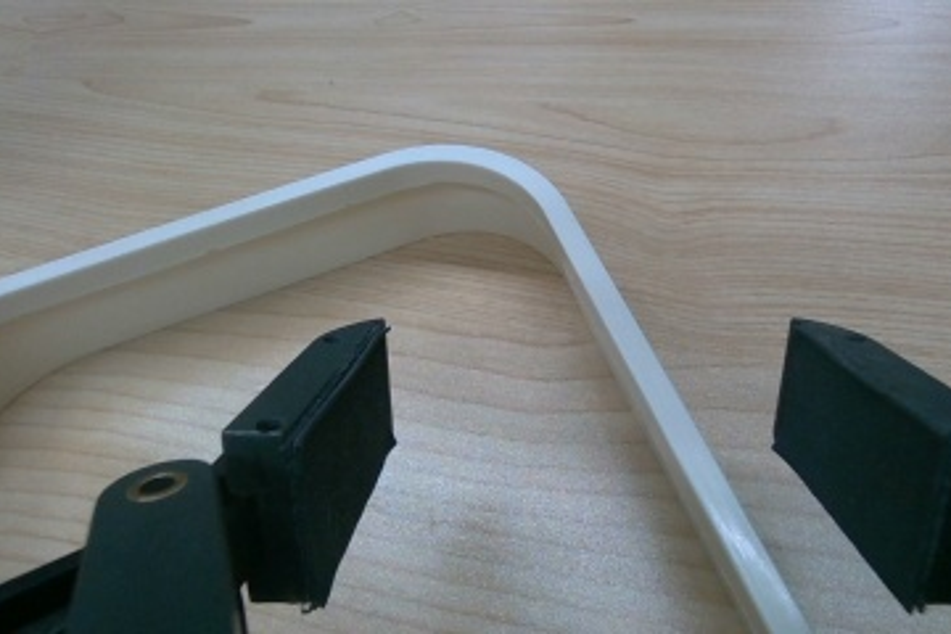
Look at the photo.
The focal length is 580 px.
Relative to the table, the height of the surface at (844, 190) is 0.0cm.
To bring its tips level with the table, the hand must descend 3.0cm.
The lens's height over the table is 12.8cm.
